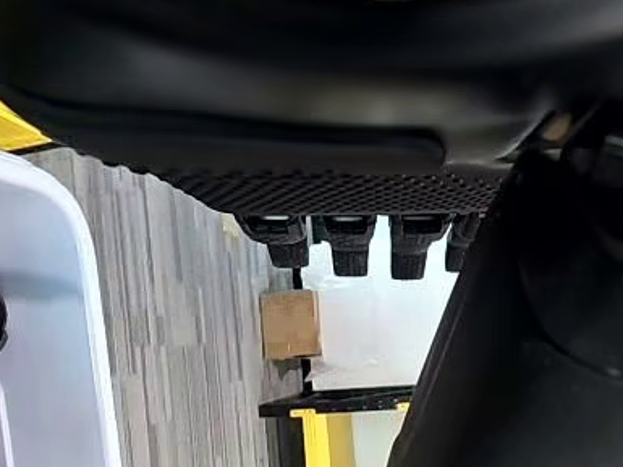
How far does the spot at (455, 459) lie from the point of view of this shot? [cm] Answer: It's about 6.0 cm away.
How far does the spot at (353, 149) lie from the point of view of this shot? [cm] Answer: It's about 6.1 cm away.
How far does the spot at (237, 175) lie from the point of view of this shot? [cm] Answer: It's about 7.7 cm away.
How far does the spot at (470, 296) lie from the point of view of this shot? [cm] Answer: It's about 6.1 cm away.
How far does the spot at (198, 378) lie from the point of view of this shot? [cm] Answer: It's about 132.0 cm away.
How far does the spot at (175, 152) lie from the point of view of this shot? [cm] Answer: It's about 6.6 cm away.
